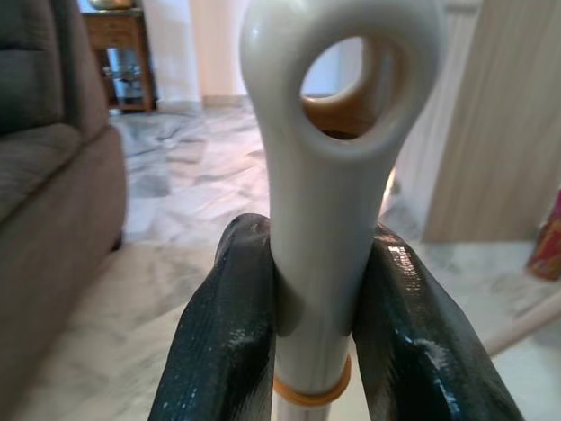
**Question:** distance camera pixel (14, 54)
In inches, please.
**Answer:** 31.4in

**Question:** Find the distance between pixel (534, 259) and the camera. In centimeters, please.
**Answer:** 117.3cm

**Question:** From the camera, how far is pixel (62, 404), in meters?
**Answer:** 0.825m

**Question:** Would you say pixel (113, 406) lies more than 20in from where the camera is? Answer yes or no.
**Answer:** yes

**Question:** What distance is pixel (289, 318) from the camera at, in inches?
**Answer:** 3.2in

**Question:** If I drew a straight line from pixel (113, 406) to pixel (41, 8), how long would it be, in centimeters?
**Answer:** 90.8cm

